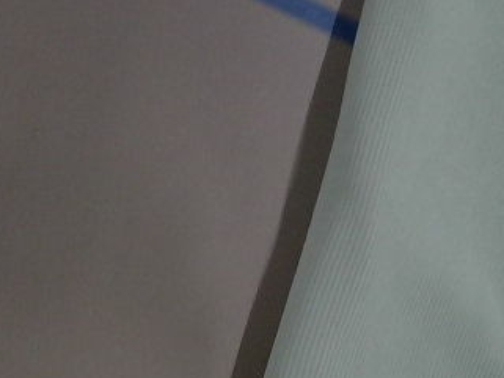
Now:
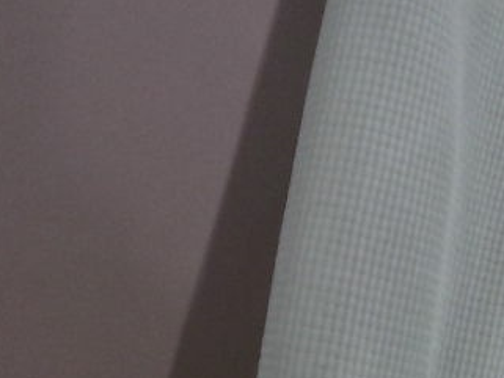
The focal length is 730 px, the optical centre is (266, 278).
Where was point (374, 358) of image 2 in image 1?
out of view
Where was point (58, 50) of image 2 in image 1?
out of view
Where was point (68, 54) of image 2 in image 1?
out of view
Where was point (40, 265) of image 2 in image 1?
out of view
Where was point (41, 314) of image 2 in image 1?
out of view
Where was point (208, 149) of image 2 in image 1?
out of view
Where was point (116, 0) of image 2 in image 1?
out of view
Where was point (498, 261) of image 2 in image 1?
out of view
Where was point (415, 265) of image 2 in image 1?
out of view
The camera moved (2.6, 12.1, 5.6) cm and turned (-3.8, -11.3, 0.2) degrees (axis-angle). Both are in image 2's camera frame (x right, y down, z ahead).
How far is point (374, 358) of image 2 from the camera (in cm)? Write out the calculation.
In image 1: out of view, so can't triangulate
Depth ≈ 16.1 cm
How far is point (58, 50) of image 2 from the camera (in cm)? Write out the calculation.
In image 1: out of view, so can't triangulate
Depth ≈ 18.4 cm
